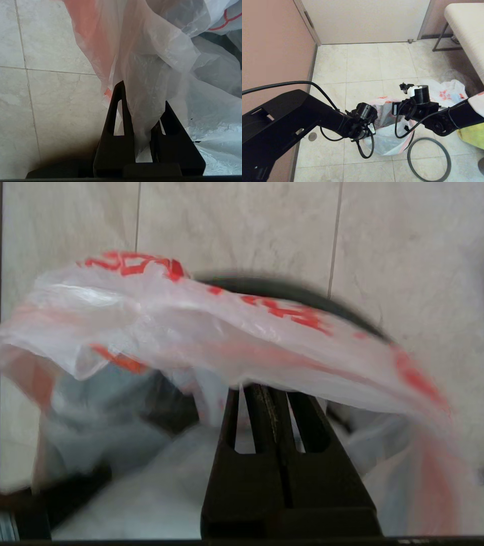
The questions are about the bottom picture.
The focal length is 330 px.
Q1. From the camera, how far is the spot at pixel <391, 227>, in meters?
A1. ~0.381 meters.

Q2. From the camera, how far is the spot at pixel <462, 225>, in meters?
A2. ~0.361 meters.

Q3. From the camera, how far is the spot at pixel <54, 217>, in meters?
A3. ~0.546 meters.

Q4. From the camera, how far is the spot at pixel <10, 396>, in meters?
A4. ~0.618 meters.

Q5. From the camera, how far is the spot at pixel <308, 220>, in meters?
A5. ~0.411 meters.

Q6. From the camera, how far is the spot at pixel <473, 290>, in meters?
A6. ~0.364 meters.

